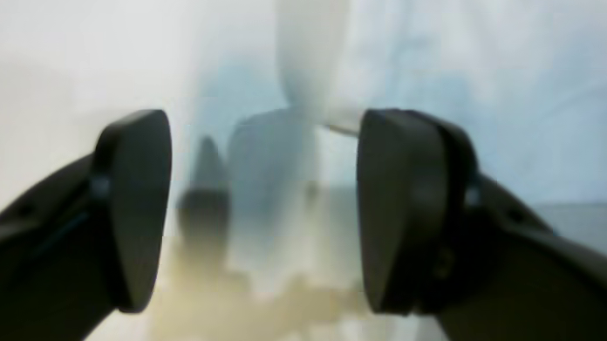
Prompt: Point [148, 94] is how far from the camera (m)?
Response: The camera is 0.133 m from point [148, 94].

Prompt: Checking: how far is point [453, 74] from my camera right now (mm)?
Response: It's about 144 mm away.

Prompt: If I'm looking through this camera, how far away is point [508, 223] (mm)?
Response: Looks like 78 mm.

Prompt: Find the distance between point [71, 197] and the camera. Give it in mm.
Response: 81 mm, roughly.

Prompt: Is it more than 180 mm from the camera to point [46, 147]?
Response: no

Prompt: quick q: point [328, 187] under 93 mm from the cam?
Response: no

